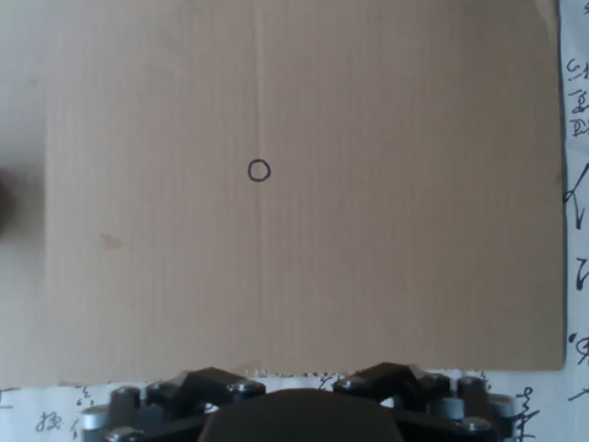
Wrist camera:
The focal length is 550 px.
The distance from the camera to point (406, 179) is 414 mm.
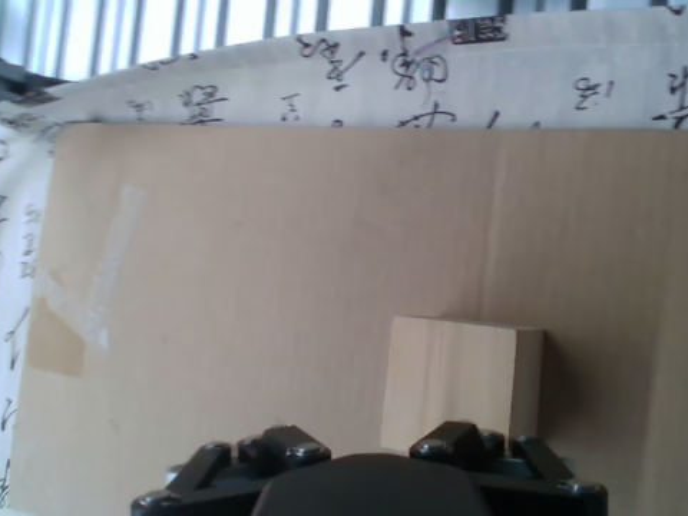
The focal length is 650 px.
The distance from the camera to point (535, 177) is 332 mm.
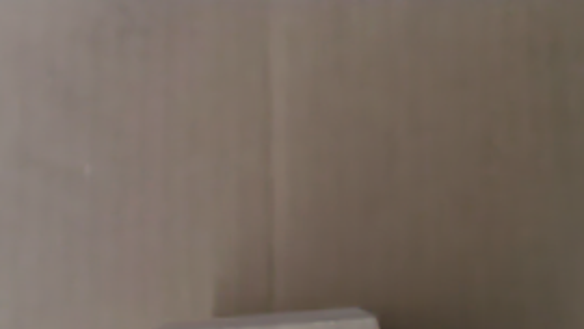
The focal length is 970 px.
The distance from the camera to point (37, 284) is 304 mm.
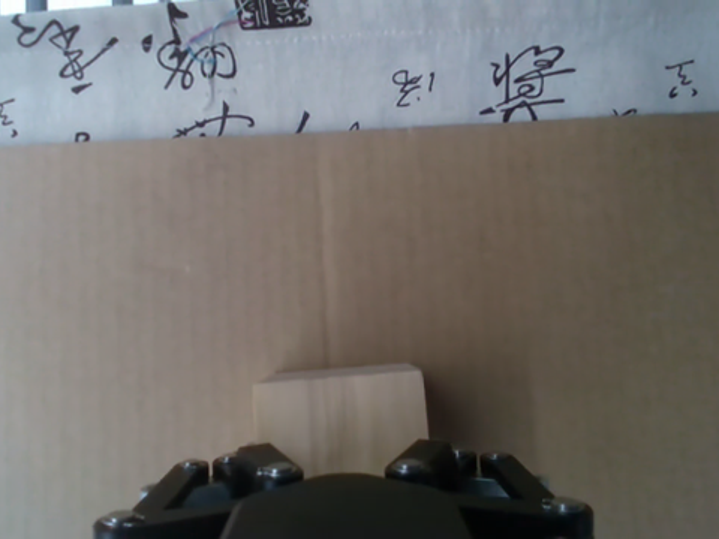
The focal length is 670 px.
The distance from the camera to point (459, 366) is 288 mm.
